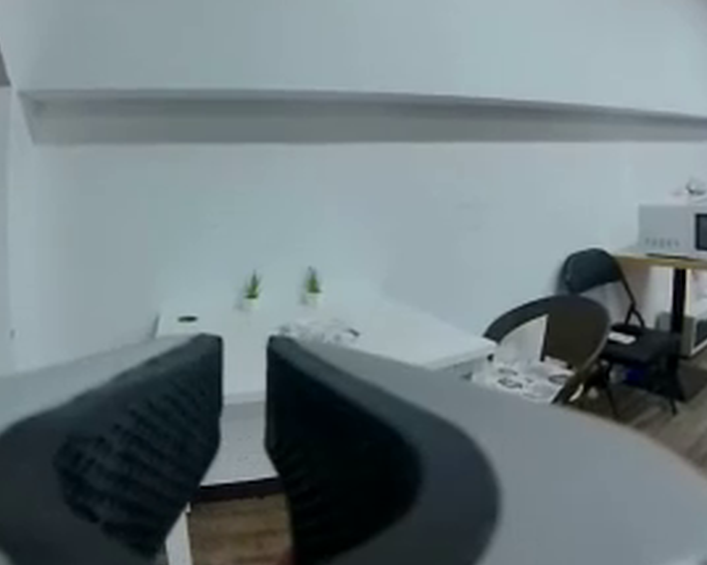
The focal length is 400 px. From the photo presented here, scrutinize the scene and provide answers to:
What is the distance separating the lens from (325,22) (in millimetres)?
1149

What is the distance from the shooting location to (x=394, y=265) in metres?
1.601

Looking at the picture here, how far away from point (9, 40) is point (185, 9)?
0.565m

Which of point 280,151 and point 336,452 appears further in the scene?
point 280,151

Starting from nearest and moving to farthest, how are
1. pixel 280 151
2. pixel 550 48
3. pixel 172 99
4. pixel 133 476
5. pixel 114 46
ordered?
1. pixel 133 476
2. pixel 114 46
3. pixel 172 99
4. pixel 280 151
5. pixel 550 48

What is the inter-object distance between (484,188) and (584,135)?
2.596 feet

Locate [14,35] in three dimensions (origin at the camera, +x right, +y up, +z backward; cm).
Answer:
(-96.7, 65.4, -71.6)

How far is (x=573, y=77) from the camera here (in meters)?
1.690

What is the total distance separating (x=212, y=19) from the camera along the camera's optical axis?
99.1 centimetres

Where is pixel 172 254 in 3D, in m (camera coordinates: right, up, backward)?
(-0.591, 0.068, -1.248)

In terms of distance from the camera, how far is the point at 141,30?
2.976 feet

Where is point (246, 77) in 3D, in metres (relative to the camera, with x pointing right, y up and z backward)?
(-0.312, 0.617, -1.076)

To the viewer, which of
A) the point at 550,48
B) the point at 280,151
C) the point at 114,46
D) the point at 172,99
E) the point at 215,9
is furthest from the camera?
the point at 550,48

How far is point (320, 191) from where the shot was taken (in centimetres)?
141.9

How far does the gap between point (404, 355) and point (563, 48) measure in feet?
5.309

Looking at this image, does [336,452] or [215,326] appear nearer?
[336,452]

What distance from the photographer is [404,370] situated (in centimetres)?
10.2

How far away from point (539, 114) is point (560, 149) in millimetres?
213

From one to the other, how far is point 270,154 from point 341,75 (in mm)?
372

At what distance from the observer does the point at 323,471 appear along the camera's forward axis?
101mm

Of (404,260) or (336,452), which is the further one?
(404,260)

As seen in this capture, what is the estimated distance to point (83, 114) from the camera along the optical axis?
1.020 m

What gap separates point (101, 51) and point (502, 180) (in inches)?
66.40
